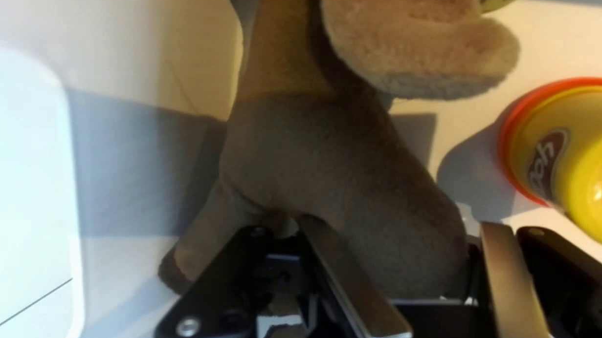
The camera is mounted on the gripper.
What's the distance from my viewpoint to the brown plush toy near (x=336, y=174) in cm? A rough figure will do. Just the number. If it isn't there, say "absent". 11
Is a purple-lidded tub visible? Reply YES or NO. NO
